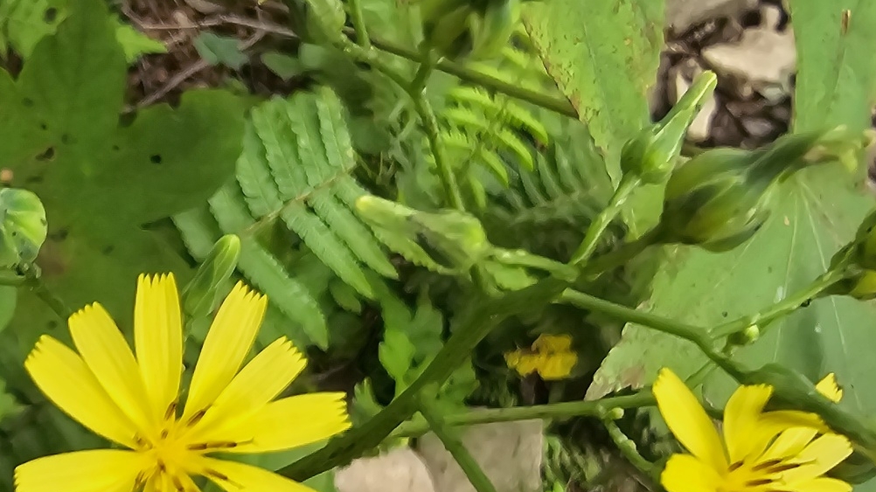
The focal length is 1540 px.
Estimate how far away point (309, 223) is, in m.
0.27
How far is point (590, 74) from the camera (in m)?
0.17
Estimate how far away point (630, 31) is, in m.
0.17
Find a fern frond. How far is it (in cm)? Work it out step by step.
Location: (293, 202)
Endpoints: (285, 100), (311, 343)
Size in pixels = √((311 - 285)² + (343 - 100)²) = 244 px
True size ≈ 4.3 cm
Depth = focal length × true size / size in pixels = 1540 × 4.3 / 244 = 27.1 cm
